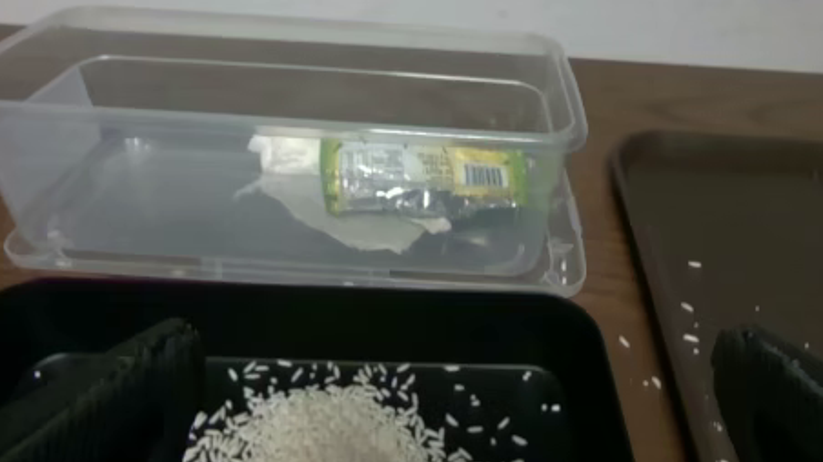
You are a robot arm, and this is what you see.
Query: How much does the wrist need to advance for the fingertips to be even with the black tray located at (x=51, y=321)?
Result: 13.2 cm
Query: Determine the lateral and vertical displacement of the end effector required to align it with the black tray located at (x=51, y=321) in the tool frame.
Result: left 18.4 cm; down 11.5 cm
